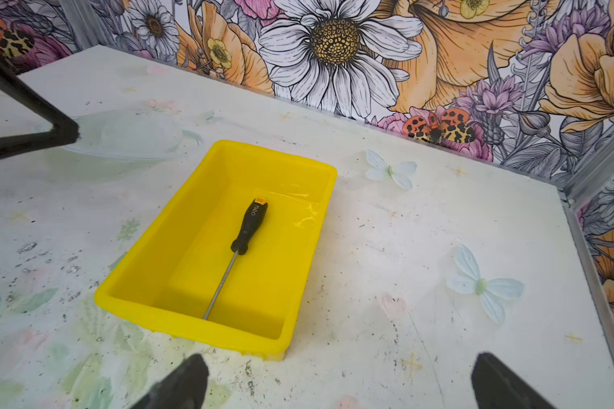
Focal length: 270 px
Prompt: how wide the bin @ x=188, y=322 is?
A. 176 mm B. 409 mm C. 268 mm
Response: A. 176 mm

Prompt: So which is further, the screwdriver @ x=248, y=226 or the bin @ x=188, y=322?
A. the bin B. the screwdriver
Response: B. the screwdriver

